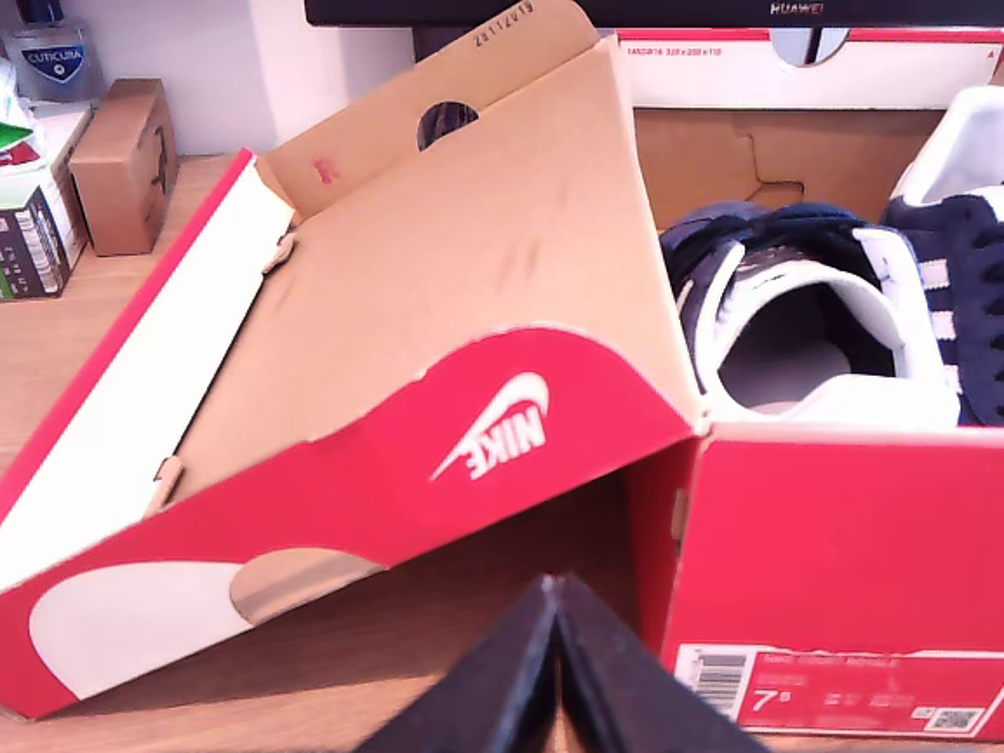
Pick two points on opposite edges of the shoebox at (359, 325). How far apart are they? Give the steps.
True size ~ 22.2 cm
Opposite edges: (0, 482), (646, 201)
Apparent size = sqrt((646 - 0)**2 + (482 - 201)**2) = 704 px
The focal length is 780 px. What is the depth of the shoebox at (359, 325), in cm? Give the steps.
Distance = focal length * true size / apparent size = 780 * 22.2 / 704 = 24.6 cm
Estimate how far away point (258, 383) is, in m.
0.313
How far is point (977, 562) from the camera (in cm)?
18.1
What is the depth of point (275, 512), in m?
0.169
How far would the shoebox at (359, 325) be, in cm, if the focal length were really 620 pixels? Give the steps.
Distance = focal length * true size / apparent size = 620 * 22.2 / 704 = 19.6 cm
